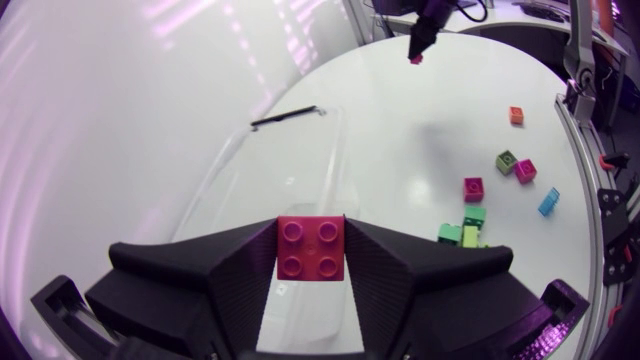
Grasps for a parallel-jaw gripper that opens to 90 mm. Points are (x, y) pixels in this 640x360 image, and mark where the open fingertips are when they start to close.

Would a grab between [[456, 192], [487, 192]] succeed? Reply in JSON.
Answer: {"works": true}

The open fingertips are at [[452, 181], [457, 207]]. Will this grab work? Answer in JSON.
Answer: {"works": false, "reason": "misses"}

